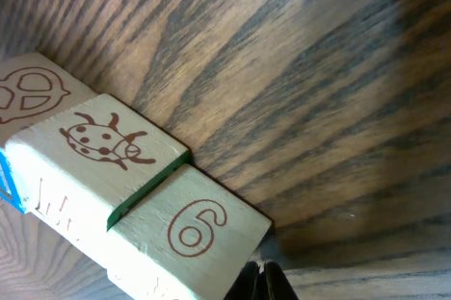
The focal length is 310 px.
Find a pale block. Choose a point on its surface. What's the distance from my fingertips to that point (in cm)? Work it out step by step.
Where the fingertips would meet: pixel (258, 278), depth ≈ 9.5 cm
Pale block: pixel (92, 157), depth ≈ 7.5 cm
Forward = object depth − fingertip depth = 7.5 − 9.5 = -2.0 cm
Right of the fingertips ≈ -4.0 cm
Down from the fingertips ≈ -3.6 cm
Distance = √(forward² + right² + down²) = √((-2.0)² + (-4.0)² + (-3.6)²) = 5.7 cm
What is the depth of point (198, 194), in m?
0.09
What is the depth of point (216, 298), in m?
0.07
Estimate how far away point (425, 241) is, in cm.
6.9
